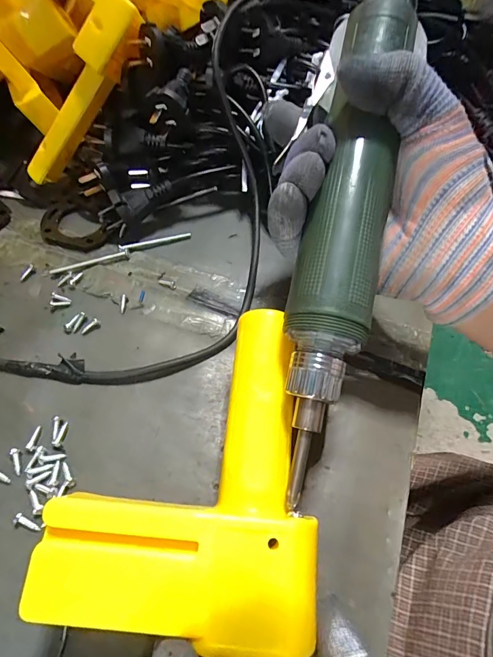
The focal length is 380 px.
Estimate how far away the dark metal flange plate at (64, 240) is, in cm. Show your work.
Edge pixels: (40, 220), (109, 237)
Actual span ≈ 5.5 cm
Span in the image = √((109 − 40)² + (237 − 220)²) = 71 px
Distance = focal length × actual span ÷ span in the image = 380 × 5.5 ÷ 71 = 29.4 cm
